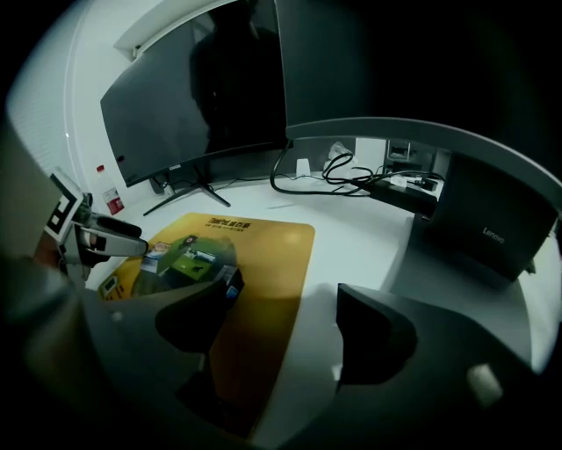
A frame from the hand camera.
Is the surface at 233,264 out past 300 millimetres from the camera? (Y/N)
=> N.
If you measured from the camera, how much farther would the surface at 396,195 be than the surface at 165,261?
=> 48 millimetres.
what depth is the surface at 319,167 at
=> 359 millimetres.
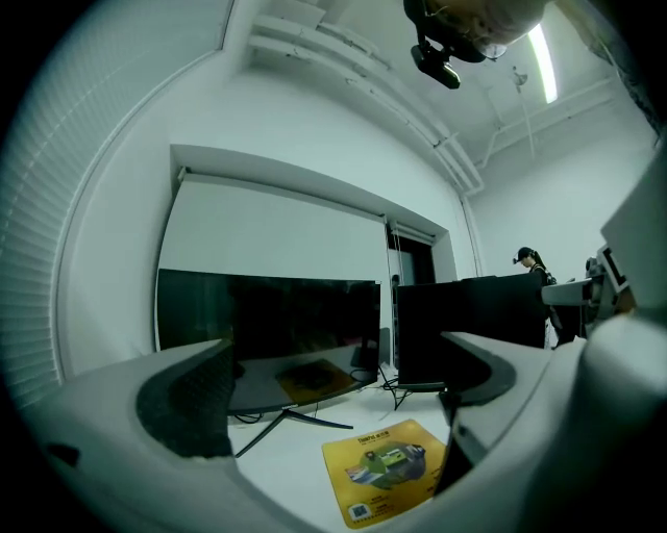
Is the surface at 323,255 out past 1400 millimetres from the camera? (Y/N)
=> N.
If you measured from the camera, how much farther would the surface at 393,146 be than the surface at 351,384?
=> 793 millimetres.
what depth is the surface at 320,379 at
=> 377 millimetres.
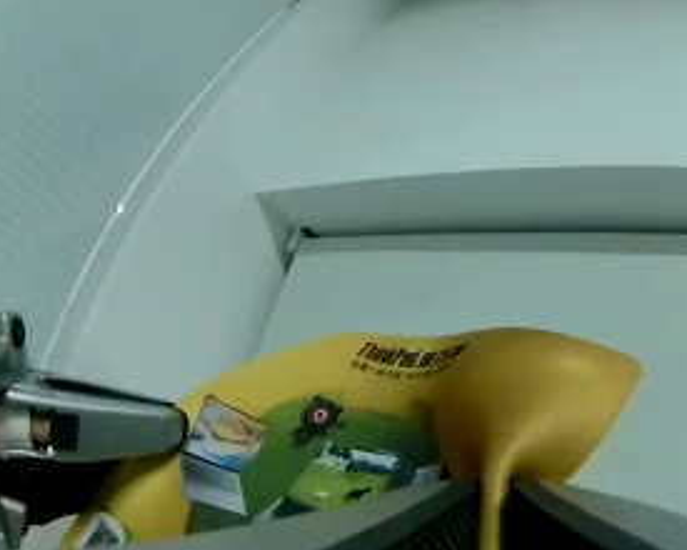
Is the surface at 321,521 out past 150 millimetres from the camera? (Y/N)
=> N.
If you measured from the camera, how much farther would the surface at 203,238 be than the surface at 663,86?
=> 370 millimetres.
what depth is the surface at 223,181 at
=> 949 millimetres.
